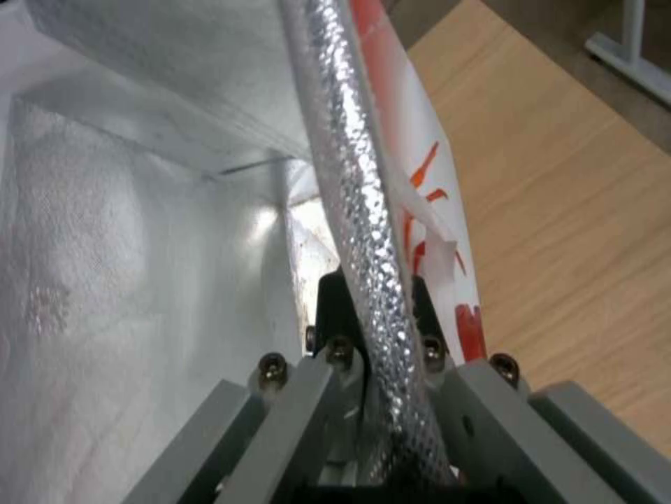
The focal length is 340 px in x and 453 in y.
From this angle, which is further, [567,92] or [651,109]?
[651,109]

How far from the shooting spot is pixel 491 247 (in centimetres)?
37.5

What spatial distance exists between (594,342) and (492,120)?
0.824 feet

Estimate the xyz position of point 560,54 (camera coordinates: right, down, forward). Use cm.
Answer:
(89.6, -60.4, 134.8)

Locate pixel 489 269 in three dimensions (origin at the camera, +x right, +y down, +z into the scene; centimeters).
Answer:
(16.5, 1.2, 36.6)

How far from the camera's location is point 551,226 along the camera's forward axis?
0.346m

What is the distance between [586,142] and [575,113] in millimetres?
38

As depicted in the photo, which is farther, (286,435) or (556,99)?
(556,99)

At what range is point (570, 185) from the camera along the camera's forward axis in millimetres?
353

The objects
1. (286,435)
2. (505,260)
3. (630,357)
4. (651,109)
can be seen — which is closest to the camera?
(286,435)

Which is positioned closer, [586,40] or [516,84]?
[516,84]

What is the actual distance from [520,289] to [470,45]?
13.54 inches

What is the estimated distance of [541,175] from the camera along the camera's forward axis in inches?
14.83

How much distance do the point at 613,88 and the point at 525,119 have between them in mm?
1075

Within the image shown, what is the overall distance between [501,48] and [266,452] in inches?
22.15

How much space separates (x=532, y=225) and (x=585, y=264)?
0.193 ft

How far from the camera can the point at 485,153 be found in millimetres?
433

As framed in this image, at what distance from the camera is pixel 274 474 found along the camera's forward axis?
2.49 inches

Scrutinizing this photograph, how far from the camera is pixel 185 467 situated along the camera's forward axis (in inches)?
2.64

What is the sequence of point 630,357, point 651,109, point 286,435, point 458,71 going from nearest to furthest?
1. point 286,435
2. point 630,357
3. point 458,71
4. point 651,109

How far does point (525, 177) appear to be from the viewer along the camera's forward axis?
1.269 ft

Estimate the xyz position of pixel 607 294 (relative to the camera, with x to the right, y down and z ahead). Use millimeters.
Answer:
(237, 26, 295)

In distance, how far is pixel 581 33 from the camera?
4.388 ft
